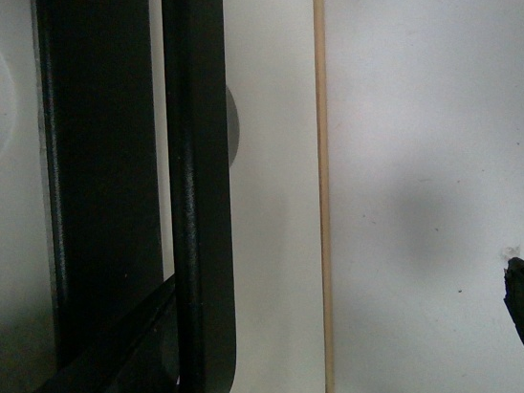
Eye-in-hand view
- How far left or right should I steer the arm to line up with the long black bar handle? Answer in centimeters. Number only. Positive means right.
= -3.2
